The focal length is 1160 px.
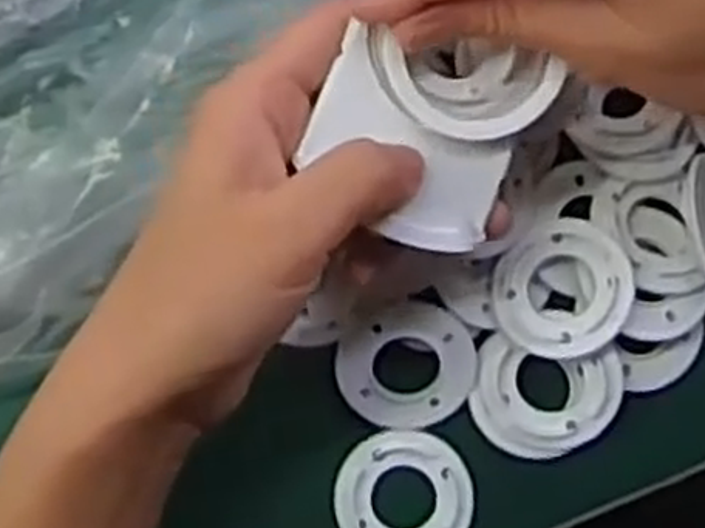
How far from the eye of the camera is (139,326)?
291 millimetres

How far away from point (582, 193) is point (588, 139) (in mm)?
19

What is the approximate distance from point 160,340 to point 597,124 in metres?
0.160

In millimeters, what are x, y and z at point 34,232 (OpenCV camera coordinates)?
(-98, -10, 355)

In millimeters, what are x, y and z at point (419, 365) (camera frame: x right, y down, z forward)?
(22, 33, 374)

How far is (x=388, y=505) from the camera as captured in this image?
0.379 meters

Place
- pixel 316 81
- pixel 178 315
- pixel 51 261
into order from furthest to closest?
pixel 51 261 → pixel 316 81 → pixel 178 315

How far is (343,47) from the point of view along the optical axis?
0.321 metres

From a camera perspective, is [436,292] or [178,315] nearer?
[178,315]

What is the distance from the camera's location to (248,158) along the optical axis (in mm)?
299

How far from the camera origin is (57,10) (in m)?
0.388

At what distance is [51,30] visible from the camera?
1.272 ft

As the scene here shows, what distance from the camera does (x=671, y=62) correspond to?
295 millimetres

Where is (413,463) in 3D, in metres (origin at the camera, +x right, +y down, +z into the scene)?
(0.020, 0.065, 0.378)

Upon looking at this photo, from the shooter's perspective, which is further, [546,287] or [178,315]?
[546,287]

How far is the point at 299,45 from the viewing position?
0.315 metres

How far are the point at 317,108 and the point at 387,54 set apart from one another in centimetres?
2.4

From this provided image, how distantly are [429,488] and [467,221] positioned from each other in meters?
0.100

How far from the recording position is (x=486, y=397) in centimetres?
37.5

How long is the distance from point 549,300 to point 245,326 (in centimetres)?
12.8

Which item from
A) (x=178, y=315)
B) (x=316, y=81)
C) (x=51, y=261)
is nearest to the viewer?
(x=178, y=315)

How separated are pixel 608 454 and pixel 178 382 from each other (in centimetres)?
38.5
